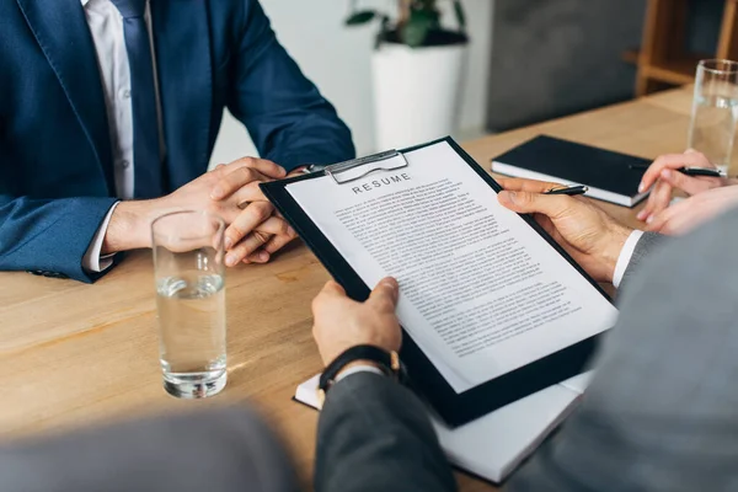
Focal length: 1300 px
In real life, the glass of water near (191, 301) is about 6 inches long.
In real life, the notebook on table near (497, 427) is about 8 inches long.
The span of the glass of water near (191, 301) from edge to edge is 2 inches.
